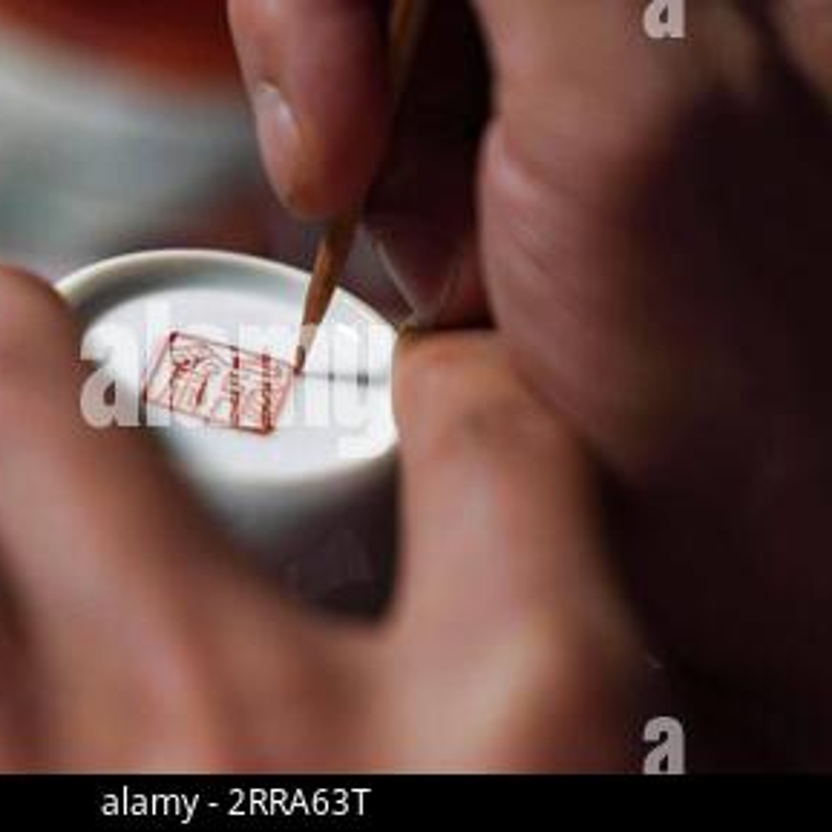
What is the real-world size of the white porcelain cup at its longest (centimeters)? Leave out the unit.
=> 5.2
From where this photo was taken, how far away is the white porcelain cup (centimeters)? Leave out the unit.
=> 30.9
